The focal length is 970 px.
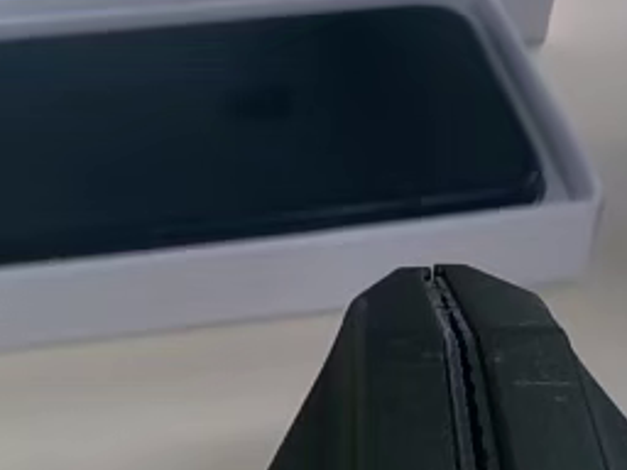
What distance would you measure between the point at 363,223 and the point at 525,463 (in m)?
0.124

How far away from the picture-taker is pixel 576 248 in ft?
0.628

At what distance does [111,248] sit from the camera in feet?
0.603

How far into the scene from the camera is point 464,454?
0.067m

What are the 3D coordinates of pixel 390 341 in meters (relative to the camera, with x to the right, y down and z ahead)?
(0.006, 0.008, 0.077)

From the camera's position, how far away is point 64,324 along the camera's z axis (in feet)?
0.606

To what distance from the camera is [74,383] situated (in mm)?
181

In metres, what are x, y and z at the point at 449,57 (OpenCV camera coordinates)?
(0.031, -0.041, 0.222)

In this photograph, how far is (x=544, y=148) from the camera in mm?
206

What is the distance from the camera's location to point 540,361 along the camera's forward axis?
75 millimetres

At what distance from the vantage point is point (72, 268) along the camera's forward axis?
0.178 metres

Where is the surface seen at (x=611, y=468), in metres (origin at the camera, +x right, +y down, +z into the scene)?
(0.021, 0.016, 0.067)

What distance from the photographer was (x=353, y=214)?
187 mm
